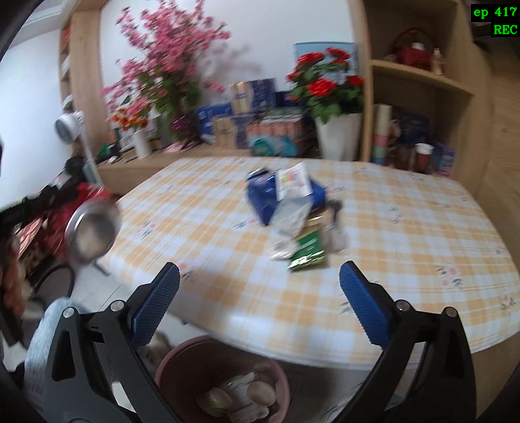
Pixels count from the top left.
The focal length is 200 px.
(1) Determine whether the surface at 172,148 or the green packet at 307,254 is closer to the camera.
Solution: Pretty sure it's the green packet at 307,254.
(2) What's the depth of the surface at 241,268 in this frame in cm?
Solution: Somewhere near 30.3 centimeters.
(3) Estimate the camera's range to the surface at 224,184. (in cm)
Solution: It's about 56.5 centimeters away.
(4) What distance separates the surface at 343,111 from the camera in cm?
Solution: Looks like 54.6 centimeters.
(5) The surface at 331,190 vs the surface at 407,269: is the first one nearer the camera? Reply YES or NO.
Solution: NO.
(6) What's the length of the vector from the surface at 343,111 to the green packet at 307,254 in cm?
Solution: I get 49.6 centimeters.
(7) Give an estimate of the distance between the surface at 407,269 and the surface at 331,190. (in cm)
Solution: Straight line: 27.4 centimeters.
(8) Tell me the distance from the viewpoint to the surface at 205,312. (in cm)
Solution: The depth is 24.6 centimeters.
